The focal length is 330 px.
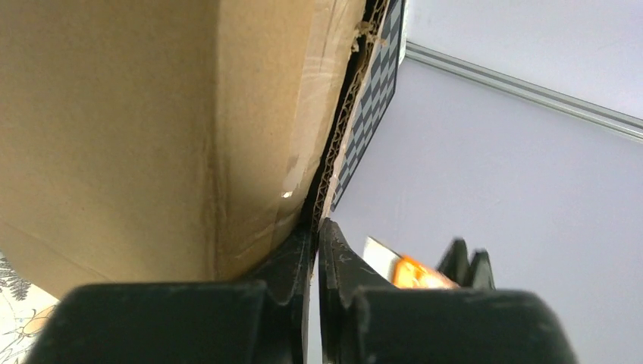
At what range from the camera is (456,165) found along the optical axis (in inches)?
29.65

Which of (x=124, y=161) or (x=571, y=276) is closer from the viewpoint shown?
(x=124, y=161)

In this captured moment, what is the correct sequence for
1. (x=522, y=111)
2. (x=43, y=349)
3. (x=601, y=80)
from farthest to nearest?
1. (x=522, y=111)
2. (x=601, y=80)
3. (x=43, y=349)

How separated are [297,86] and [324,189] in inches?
1.97

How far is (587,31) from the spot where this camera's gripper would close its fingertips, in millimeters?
642

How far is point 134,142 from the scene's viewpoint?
78mm

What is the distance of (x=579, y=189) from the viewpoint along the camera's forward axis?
692 millimetres

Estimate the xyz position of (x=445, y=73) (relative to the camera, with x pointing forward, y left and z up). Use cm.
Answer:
(79.1, -29.9, 27.4)

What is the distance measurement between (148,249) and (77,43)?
5.8 cm

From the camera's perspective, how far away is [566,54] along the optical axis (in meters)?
0.60

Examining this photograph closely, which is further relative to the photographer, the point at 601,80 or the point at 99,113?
the point at 601,80

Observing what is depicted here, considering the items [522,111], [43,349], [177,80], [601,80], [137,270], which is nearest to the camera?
[43,349]

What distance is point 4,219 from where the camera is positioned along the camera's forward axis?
128 mm

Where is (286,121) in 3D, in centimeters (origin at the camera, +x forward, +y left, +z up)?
(8.5, 1.0, 1.7)

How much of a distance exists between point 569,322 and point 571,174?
30.9 cm

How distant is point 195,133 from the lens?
70 millimetres

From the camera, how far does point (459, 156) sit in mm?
755

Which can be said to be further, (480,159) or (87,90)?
(480,159)

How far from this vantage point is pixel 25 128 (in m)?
0.09

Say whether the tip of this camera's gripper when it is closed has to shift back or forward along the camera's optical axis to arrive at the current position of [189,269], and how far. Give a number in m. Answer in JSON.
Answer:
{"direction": "back", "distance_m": 0.055}

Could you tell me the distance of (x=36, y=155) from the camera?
0.10 metres

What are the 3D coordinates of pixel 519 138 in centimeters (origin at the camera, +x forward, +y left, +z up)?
(73.4, -44.5, 10.7)

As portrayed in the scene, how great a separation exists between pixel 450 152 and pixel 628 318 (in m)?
0.47

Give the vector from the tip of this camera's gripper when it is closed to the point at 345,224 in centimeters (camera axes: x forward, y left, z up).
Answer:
(63.1, -5.5, -7.5)

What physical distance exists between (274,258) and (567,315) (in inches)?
31.45

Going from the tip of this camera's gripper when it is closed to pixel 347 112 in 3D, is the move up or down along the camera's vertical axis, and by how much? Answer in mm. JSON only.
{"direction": "up", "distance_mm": 44}

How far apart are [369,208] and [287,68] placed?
71.4 centimetres
